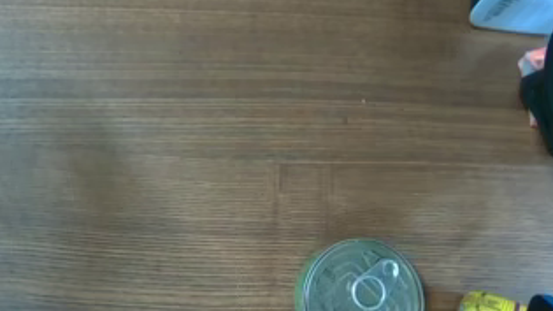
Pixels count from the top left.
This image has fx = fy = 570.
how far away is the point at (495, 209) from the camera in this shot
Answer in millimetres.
414 mm

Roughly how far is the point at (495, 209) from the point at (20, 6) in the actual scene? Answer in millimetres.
366 mm

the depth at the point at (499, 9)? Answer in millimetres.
416 mm

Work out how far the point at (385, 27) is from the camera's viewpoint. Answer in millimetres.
428 mm

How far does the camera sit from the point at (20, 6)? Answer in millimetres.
386 mm

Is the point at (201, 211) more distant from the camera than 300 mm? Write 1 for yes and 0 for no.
1

